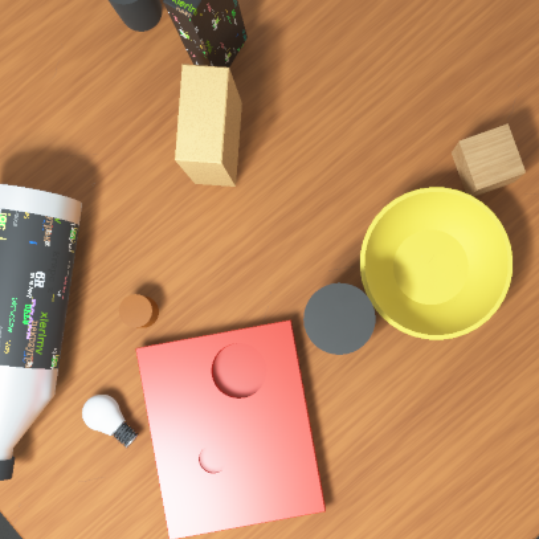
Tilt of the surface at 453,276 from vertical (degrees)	90
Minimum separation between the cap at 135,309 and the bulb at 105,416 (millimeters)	50
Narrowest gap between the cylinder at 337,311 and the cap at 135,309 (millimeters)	104
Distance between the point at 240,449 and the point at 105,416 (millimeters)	93
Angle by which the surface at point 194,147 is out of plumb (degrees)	90
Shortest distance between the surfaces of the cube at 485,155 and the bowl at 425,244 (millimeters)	5
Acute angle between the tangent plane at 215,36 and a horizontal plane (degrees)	90
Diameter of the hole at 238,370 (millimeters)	38
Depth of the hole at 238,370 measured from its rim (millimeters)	9
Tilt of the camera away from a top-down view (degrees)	6
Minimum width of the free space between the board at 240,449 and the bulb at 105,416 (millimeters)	9
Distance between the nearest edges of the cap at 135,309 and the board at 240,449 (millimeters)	13
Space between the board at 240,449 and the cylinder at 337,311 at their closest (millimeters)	9
